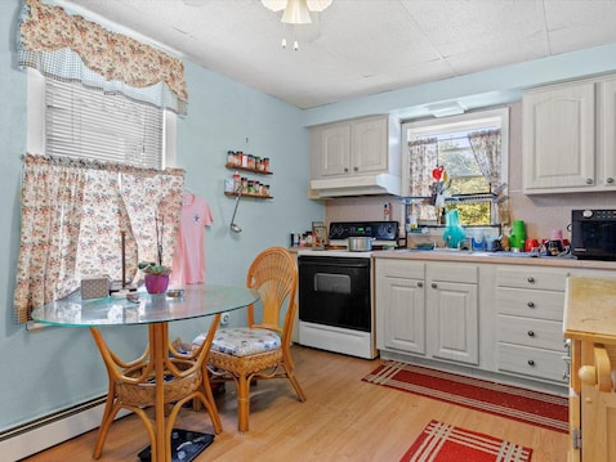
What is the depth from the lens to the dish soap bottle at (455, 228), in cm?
344.1
